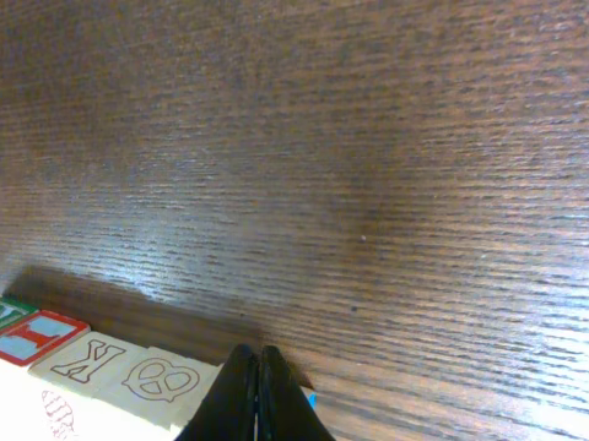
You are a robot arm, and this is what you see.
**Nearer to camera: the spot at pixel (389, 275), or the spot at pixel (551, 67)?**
Between the spot at pixel (389, 275) and the spot at pixel (551, 67), the lens is nearest to the spot at pixel (551, 67).

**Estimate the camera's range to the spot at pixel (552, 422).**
From the viewpoint of this photo, the spot at pixel (552, 422) is 97 millimeters away.

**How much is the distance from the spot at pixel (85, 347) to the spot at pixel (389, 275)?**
Measured point to point, the spot at pixel (85, 347) and the spot at pixel (389, 275) are 110 millimeters apart.

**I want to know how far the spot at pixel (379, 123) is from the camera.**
In this image, the depth of the spot at pixel (379, 123) is roughly 92 millimeters.

